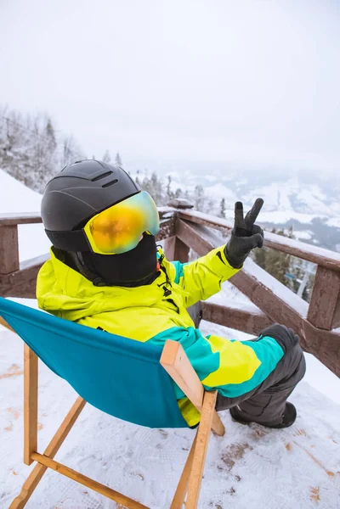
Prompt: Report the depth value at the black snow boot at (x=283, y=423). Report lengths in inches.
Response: Roughly 49.1 inches from the viewpoint.

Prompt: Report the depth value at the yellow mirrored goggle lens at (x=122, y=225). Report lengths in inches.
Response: Roughly 34.0 inches from the viewpoint.

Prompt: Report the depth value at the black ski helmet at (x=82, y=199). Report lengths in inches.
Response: Roughly 35.0 inches from the viewpoint.

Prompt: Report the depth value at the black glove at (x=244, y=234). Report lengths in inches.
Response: Roughly 46.0 inches from the viewpoint.

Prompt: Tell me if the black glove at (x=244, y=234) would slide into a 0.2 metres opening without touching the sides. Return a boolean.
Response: true

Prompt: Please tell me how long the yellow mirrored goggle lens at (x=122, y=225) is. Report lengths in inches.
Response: I'd guess 6.9 inches.

